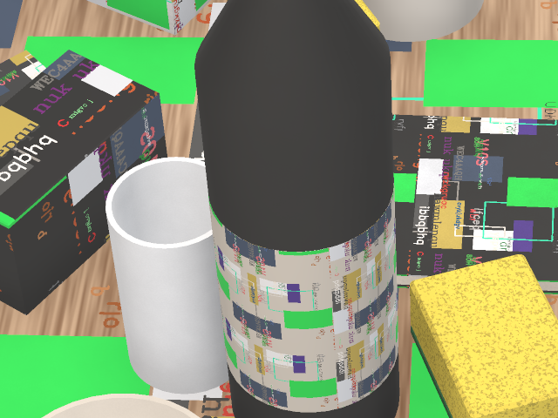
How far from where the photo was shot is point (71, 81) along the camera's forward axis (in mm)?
1223

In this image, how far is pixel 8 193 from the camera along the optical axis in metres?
1.162

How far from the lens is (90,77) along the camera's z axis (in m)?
1.224

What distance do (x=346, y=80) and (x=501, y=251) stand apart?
274 millimetres

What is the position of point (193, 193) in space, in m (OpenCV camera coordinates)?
(-0.044, -0.008, 1.130)

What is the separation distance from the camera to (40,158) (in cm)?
118.0

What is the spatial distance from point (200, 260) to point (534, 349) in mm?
175

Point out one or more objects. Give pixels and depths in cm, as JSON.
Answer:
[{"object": "box", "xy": [66, 169], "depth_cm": 117.3}]

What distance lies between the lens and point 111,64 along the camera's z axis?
134.1cm

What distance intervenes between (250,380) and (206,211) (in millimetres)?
101

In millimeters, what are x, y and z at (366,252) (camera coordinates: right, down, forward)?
(41, 20, 1020)

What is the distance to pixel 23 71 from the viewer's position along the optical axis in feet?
4.206

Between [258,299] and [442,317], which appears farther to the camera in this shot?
[442,317]

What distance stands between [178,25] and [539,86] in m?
0.227

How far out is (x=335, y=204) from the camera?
98.6 cm

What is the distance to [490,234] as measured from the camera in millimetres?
1205

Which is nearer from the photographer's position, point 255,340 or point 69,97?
point 255,340

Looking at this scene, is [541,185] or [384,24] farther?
[384,24]
